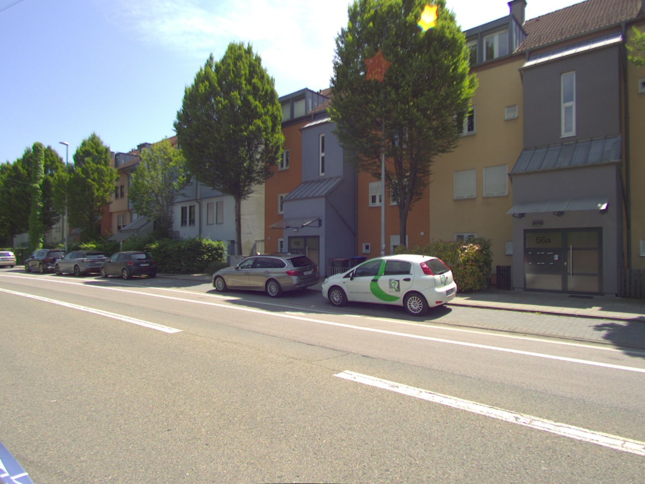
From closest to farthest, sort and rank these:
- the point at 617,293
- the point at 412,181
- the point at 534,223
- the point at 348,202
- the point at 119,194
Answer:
1. the point at 617,293
2. the point at 534,223
3. the point at 412,181
4. the point at 348,202
5. the point at 119,194

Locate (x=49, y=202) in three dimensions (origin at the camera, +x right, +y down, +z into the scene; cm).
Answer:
(-2733, -386, 3916)

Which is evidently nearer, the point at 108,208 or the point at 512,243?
the point at 512,243

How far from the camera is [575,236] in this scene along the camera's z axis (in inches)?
514

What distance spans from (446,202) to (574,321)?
9439mm

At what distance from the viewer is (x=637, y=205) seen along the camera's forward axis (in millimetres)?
14077

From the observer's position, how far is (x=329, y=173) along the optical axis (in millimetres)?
21213

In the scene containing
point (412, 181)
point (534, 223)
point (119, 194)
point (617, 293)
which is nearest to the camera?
point (617, 293)

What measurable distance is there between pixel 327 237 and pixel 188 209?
1528cm

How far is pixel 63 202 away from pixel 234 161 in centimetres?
2138

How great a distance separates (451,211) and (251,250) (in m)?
13.9

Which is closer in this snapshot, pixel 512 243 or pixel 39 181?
pixel 512 243

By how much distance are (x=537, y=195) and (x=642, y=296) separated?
4268 millimetres

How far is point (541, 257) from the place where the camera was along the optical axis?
13627mm

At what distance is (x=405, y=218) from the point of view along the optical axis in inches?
655

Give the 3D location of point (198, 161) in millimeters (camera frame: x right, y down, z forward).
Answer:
(-6550, -4120, 20857)

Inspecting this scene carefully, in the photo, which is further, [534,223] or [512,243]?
[512,243]

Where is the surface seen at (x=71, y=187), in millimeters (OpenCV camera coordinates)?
(-20498, -4341, 32064)

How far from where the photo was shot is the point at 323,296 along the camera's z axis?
491 inches

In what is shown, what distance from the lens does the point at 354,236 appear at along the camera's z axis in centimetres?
2133

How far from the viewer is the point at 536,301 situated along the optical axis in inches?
480

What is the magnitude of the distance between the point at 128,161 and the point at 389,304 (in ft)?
117

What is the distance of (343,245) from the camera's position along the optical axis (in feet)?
67.6
